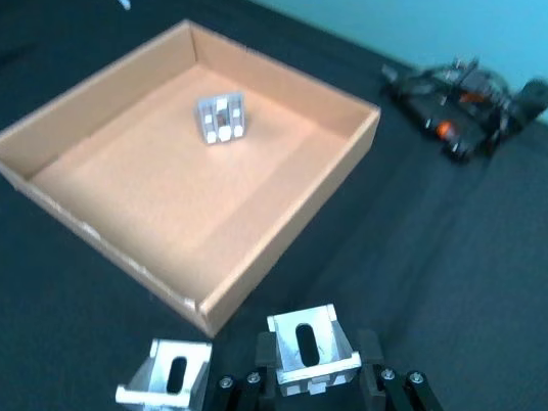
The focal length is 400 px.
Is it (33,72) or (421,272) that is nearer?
(421,272)

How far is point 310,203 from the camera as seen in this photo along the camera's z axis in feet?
0.894

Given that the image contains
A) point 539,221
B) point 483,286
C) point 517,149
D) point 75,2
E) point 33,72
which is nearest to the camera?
point 483,286

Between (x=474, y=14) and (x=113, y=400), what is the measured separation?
700 mm

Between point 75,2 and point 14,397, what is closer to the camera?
point 14,397

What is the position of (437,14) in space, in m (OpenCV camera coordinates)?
(0.268, -0.313, 0.657)

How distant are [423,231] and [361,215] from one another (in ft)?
0.155

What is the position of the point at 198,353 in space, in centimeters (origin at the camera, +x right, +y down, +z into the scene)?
(-4.4, 8.6, 23.4)

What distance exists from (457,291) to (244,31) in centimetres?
34.1

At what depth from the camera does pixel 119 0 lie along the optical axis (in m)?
0.473

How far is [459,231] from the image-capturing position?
0.295 m

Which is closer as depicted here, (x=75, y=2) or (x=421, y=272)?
(x=421, y=272)

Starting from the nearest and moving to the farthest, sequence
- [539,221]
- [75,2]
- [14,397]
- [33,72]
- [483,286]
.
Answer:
1. [14,397]
2. [483,286]
3. [539,221]
4. [33,72]
5. [75,2]

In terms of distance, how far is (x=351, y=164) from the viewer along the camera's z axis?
1.026ft

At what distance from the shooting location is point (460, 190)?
1.041 ft

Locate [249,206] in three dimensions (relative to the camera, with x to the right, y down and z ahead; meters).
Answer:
(-0.018, 0.001, 0.302)

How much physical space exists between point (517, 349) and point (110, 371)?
0.248 m

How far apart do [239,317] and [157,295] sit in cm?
5.4

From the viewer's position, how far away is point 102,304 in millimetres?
258

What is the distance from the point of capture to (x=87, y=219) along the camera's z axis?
29.3cm

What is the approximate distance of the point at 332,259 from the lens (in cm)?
27.9

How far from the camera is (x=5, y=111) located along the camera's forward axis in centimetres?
36.2

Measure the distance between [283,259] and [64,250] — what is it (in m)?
0.151
